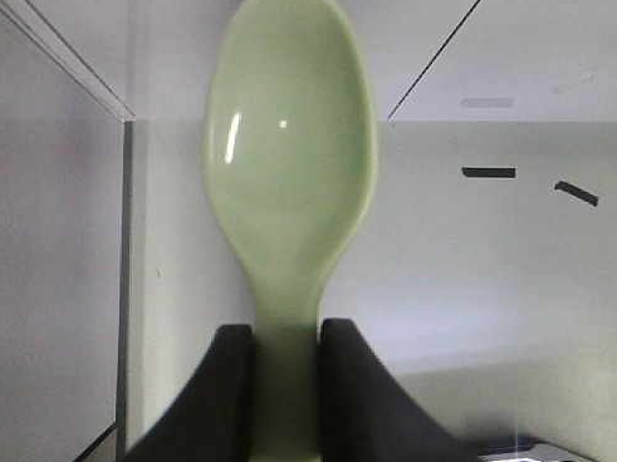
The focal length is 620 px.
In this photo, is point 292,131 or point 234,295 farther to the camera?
point 234,295

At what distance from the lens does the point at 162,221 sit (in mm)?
1128

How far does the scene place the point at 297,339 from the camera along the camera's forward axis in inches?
4.61

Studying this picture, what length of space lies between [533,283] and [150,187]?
713 millimetres

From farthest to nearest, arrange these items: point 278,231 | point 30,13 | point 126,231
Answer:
point 126,231 → point 30,13 → point 278,231

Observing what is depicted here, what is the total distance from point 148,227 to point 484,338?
24.95 inches

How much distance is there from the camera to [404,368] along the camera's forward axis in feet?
3.69

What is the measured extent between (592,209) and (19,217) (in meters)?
0.97

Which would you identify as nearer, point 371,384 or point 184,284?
point 371,384

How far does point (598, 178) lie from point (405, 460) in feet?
3.96

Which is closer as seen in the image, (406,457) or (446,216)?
(406,457)

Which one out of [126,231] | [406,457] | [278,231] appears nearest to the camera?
[406,457]

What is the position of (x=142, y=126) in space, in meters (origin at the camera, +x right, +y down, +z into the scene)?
(-0.302, -0.191, 1.116)

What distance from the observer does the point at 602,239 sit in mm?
1156

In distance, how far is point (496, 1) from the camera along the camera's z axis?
1.753ft

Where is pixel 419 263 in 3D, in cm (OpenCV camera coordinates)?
(19.8, 5.7, 112.8)

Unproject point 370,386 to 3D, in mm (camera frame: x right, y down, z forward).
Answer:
(9, 23, 93)

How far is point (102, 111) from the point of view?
2.920 ft

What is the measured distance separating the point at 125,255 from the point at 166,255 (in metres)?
0.08

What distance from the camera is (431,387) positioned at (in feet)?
3.69

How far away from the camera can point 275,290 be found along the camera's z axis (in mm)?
123

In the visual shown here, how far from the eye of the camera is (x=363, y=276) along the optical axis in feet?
3.68

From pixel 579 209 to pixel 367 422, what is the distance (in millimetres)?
1175
